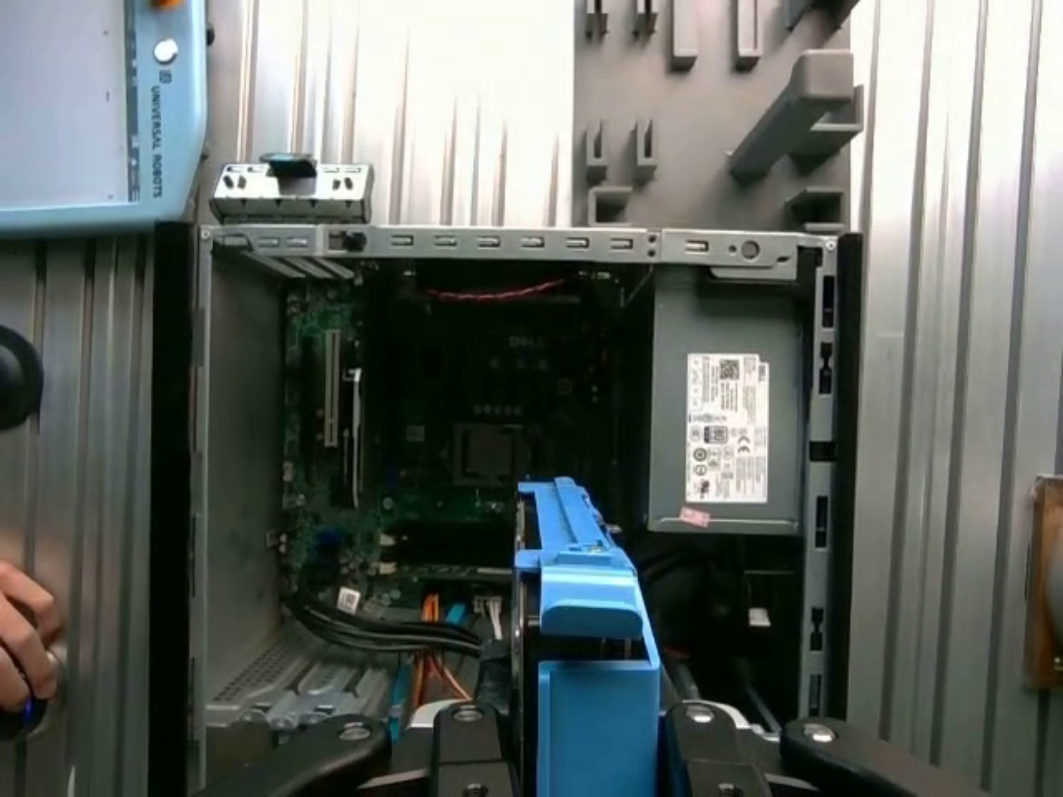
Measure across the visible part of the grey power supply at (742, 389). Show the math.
Physical size ~ 9.0 cm
Endpoints: (651, 389), (832, 390)
Size in the image = sqrt((832 - 651)**2 + (390 - 389)**2) = 181 px
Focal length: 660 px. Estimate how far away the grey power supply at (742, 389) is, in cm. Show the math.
Depth = focal length * physical size / size in the image = 660 * 9.0 / 181 = 32.8 cm
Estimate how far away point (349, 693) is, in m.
0.389
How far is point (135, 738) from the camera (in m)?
0.513
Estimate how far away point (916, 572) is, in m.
0.496
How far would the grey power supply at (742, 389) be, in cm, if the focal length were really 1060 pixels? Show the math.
Depth = focal length * physical size / size in the image = 1060 * 9.0 / 181 = 52.7 cm
